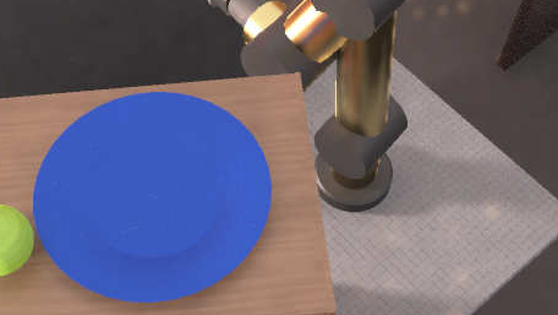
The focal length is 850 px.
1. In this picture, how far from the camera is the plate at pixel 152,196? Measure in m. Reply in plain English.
Approximately 0.88 meters.
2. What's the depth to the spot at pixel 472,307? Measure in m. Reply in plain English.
Somewhere near 1.45 meters.
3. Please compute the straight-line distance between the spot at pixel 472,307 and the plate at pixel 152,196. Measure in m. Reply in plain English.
My estimate is 0.76 meters.
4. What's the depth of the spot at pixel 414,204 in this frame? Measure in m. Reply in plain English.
Around 1.55 meters.
